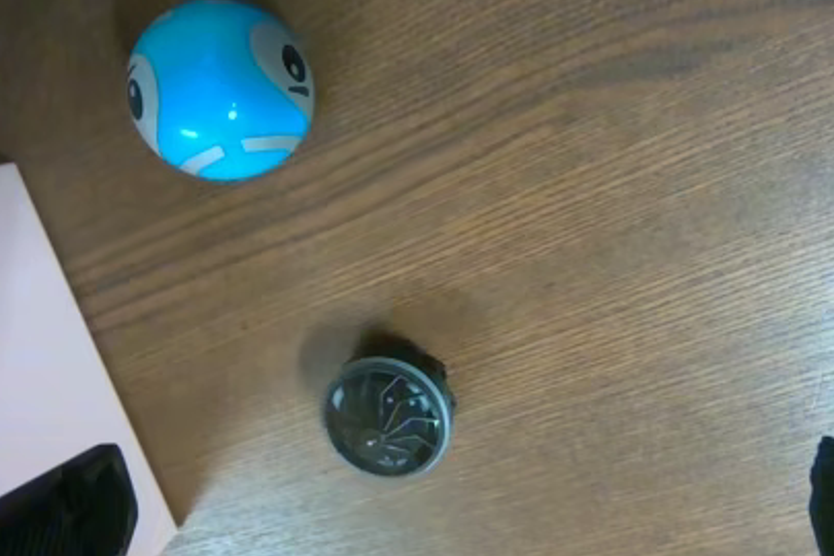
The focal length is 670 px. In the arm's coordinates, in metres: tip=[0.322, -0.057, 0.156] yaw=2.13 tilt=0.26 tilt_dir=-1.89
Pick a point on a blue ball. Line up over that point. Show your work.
Blue ball: pixel (219, 87)
Spot straight below the gripper: (529, 229)
Error right in the picture ≈ -0.093 m
Error up in the picture ≈ 0.053 m
Picture right, in the arm's axes = (cos(yaw), sin(yaw)) = (cos(2.13), sin(2.13)) = (-0.531, 0.848)
Picture up, in the arm's axes = (-sin(yaw), cos(yaw)) = (-0.848, -0.531)
Move = error right × picture right + error up × picture up = -0.093 × (-0.531, 0.848) + 0.053 × (-0.848, -0.531) = (0.004, -0.107) m
Goal = tip + move = (0.322, -0.057) + (0.004, -0.107) = (0.326, -0.164) m
Distance to move = √(0.004² + (-0.107)²) = 0.107 m
Already lined up (within 0.02 m)? 0.107 ≥ 0.02, so no
